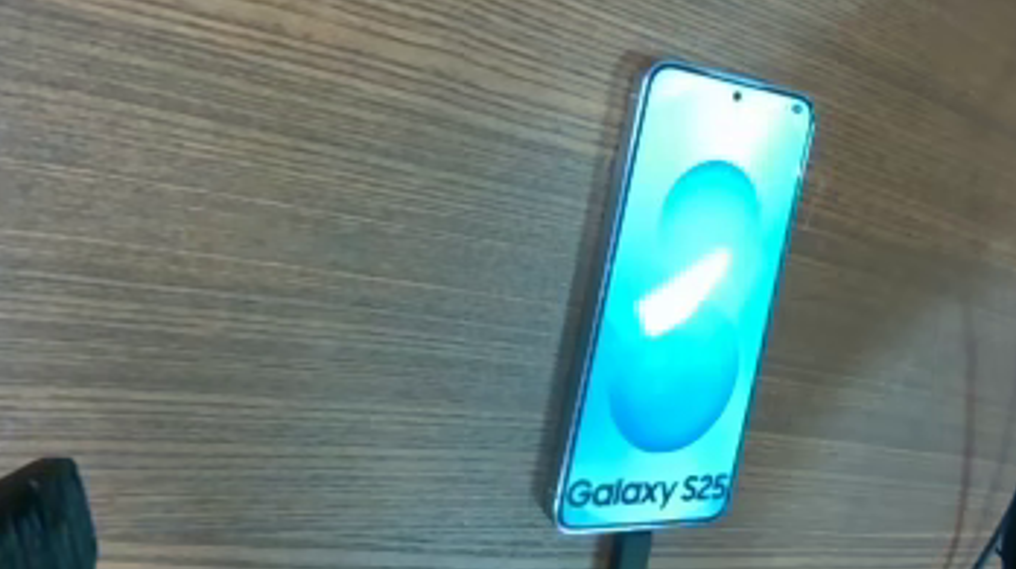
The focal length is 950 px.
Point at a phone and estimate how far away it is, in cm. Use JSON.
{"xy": [716, 147], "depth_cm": 29.1}
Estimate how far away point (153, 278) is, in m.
0.219
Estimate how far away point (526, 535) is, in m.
0.288
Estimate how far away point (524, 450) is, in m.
0.282
